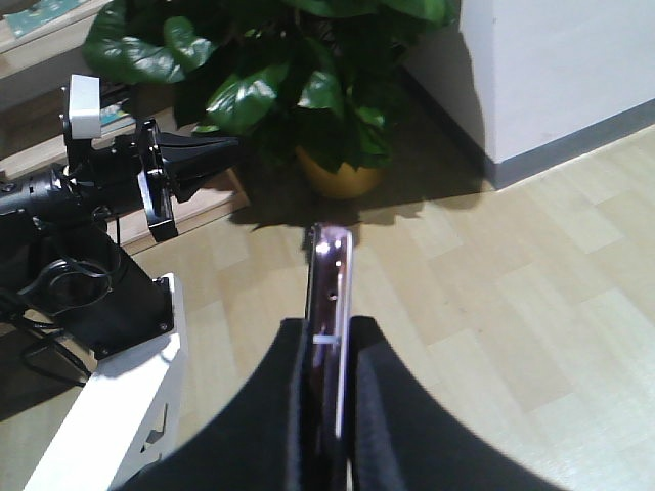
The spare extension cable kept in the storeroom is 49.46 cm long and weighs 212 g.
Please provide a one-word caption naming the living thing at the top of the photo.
Plant
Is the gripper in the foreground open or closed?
The gripper is closed.
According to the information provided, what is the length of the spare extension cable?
The spare extension cable is 49.46 cm long.
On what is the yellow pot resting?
The yellow pot is resting on the floor.
Which one is farther, camera-wise: pixel (608,142) or the spot seen at (333,268)?
Pixel (608,142)
